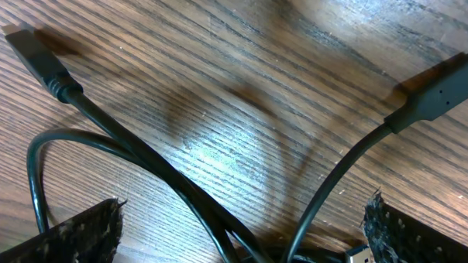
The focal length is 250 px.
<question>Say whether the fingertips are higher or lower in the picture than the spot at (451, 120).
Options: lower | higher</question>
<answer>lower</answer>
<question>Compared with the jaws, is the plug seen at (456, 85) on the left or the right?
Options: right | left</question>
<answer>right</answer>
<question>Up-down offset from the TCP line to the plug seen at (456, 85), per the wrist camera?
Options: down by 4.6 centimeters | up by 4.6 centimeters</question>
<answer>up by 4.6 centimeters</answer>
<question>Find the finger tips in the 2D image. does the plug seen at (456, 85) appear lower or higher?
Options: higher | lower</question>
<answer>higher</answer>
